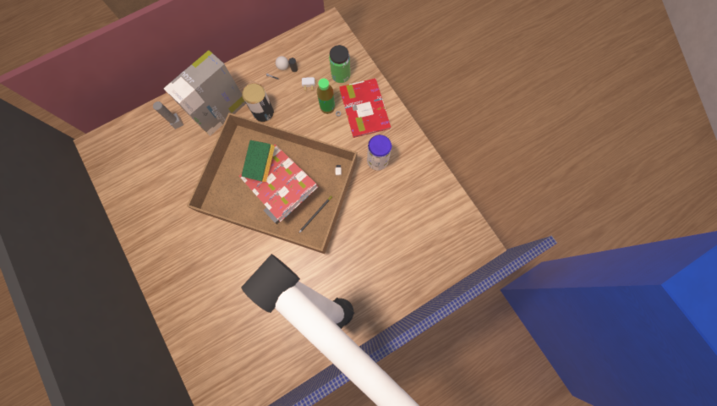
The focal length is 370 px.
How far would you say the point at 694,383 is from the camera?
980mm

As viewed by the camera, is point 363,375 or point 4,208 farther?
point 4,208

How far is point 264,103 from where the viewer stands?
1.073 metres

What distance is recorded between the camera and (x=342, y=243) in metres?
1.071

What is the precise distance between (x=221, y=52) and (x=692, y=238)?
5.270ft

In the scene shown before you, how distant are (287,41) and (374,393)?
3.641 feet

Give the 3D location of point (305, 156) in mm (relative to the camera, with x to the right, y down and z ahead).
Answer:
(-163, -142, 1132)

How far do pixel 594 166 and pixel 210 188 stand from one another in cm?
205.8

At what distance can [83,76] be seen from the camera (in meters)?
1.108

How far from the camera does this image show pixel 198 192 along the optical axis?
3.445 feet

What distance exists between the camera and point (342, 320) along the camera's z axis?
84.4cm

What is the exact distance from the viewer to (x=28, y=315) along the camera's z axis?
65.6 cm

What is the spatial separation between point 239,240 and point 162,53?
67.0 centimetres

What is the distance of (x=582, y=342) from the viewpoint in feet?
4.657

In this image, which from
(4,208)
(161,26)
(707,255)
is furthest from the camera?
(161,26)

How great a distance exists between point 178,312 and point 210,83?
63.7 centimetres

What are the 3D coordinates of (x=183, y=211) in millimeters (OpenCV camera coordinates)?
(-522, 24, 1094)

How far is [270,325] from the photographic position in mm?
1016

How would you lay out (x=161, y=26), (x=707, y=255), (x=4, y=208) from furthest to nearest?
1. (x=161, y=26)
2. (x=707, y=255)
3. (x=4, y=208)

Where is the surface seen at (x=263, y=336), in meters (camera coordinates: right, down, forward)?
(-0.261, 0.365, 1.009)

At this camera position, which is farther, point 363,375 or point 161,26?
point 161,26

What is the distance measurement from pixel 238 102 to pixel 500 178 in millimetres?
1511

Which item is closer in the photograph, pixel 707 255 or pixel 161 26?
pixel 707 255
